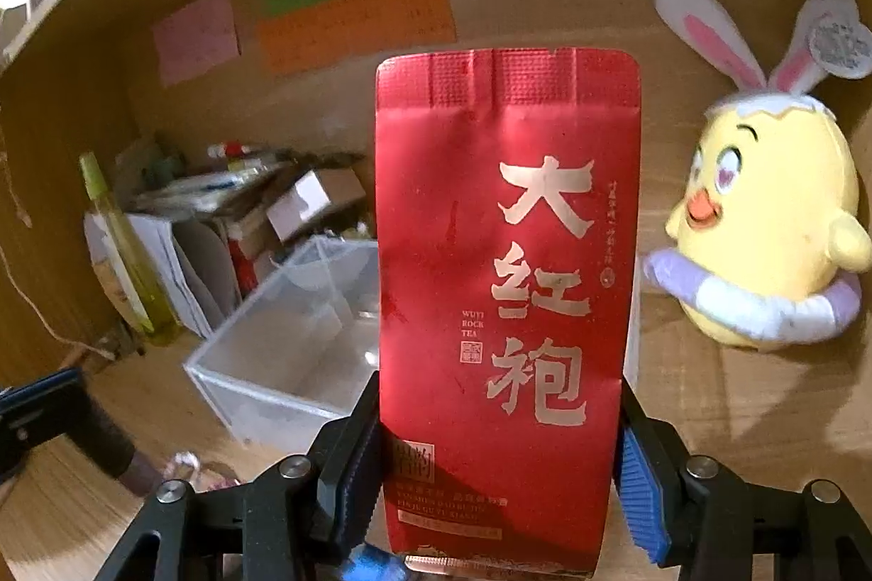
- If the red packet located at (508, 157) were spun around to face directly toward the yellow chick plush, which side of the picture would it be facing, left or right?
a. right
b. left
- a
- A laser rangefinder at the camera fires one pulse that strikes both the red packet located at (508, 157) and the yellow chick plush. Does the reflection off the red packet located at (508, 157) come back earlier?
a. no
b. yes
- b
- If the rule is 'grab the red packet located at (508, 157) unless it is closer to the camera than the yellow chick plush', should the red packet located at (508, 157) be grabbed?
a. no
b. yes
- a
- To move the yellow chick plush off the picture by the shortest route, should it be slid right or left?
a. right
b. left
- a
- After turning the picture upside down, would the red packet located at (508, 157) end up nearer the bottom edge than the yellow chick plush?
a. yes
b. no
- a
